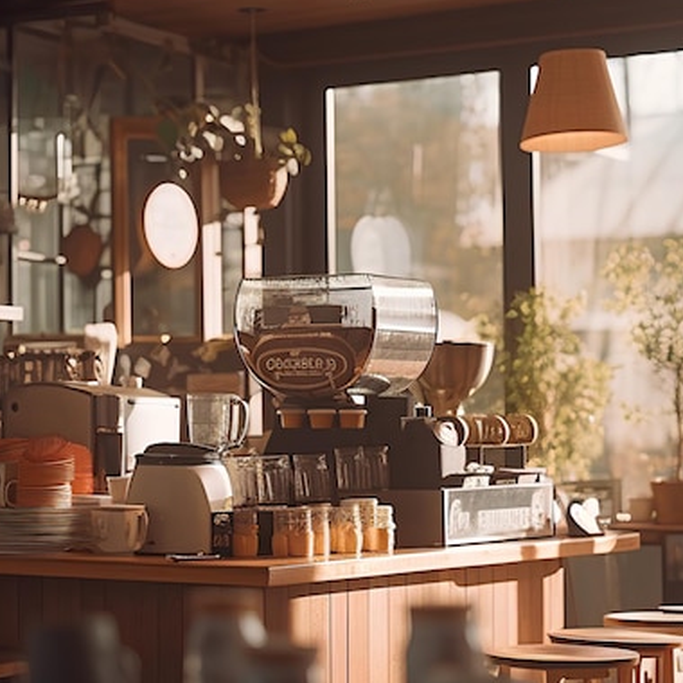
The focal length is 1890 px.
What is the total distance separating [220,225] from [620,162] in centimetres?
176

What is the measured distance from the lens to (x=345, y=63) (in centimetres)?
849

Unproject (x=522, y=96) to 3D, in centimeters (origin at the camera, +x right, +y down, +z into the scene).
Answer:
(77, -105, 809)

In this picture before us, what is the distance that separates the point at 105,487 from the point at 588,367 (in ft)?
9.64

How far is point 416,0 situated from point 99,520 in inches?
150

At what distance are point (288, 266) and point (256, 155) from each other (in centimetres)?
79

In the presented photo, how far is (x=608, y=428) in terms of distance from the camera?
781cm

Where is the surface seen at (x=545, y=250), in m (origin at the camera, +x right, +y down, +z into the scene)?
(0.87, -0.39, 8.06)

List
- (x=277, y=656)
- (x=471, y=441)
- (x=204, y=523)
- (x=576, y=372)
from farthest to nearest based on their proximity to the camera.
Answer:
(x=576, y=372) > (x=471, y=441) > (x=204, y=523) > (x=277, y=656)

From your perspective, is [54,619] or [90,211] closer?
[54,619]

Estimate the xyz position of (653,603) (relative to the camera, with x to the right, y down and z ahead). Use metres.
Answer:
(1.10, 0.92, 6.62)

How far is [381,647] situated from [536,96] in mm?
2713

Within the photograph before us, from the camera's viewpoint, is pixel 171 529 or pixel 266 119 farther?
pixel 266 119

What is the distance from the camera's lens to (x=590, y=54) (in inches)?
265

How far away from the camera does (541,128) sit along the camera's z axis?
6.72 meters

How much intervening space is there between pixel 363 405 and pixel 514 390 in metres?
2.60

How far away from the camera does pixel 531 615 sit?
211 inches

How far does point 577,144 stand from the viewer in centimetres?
687

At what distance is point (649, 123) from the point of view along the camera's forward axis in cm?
789

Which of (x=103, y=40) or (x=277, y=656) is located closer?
(x=277, y=656)

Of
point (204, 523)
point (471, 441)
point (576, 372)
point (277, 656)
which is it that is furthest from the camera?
point (576, 372)

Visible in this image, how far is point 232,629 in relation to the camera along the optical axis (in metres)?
1.90

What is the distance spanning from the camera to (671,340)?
7.31 meters
